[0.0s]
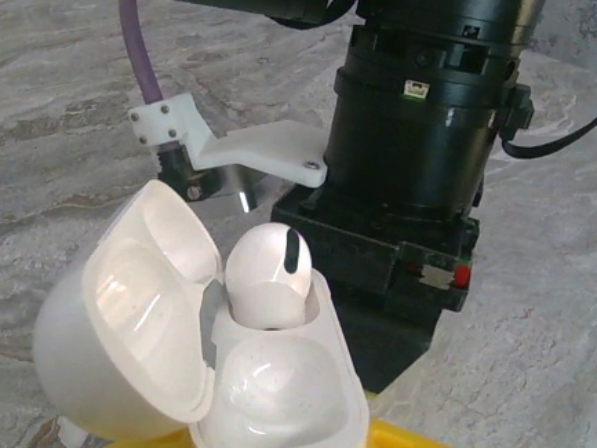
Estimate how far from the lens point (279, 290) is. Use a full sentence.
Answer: Measured from the camera, point (279, 290) is 7.5cm away.
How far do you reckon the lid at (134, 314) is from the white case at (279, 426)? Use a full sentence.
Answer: The Euclidean distance from the lid at (134, 314) to the white case at (279, 426) measures 2.1cm.
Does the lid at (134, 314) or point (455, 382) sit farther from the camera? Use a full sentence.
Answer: Depth comparison of the lid at (134, 314) and point (455, 382): the farther is point (455, 382).
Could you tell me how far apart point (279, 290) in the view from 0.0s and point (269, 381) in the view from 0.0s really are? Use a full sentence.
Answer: Between point (279, 290) in the view from 0.0s and point (269, 381) in the view from 0.0s, the distance is 1.4cm.
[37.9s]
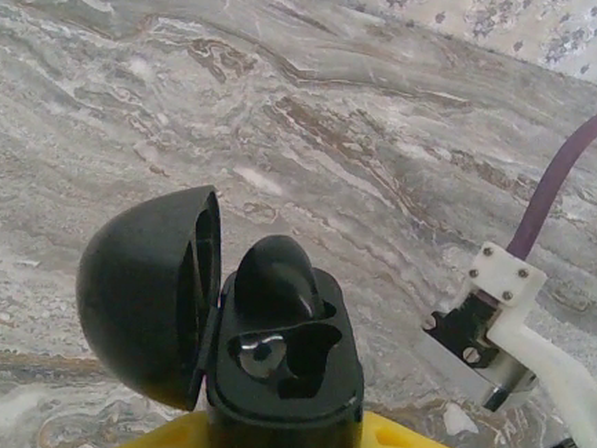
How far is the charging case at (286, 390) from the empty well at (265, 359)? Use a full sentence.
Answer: Measured in 3D, the distance from the charging case at (286, 390) to the empty well at (265, 359) is 0.6cm.
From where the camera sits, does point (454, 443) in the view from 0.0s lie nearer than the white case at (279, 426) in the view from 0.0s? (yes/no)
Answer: no
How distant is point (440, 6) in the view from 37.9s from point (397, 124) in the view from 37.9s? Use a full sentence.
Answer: The estimated distance from point (440, 6) in the view from 37.9s to point (397, 124) in the view from 37.9s is 20.7cm.
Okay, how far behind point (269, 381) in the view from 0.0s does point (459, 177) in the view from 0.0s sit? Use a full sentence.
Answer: The depth offset of point (459, 177) in the view from 0.0s relative to point (269, 381) in the view from 0.0s is 11.1cm.
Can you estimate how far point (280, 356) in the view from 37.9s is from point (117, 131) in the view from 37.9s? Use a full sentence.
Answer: distance from point (117, 131) in the view from 37.9s to point (280, 356) in the view from 37.9s is roughly 26.7cm
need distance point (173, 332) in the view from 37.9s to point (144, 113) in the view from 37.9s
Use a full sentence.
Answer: As the crow flies, point (173, 332) in the view from 37.9s to point (144, 113) in the view from 37.9s is 28.6cm.
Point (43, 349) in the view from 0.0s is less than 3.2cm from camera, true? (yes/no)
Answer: no
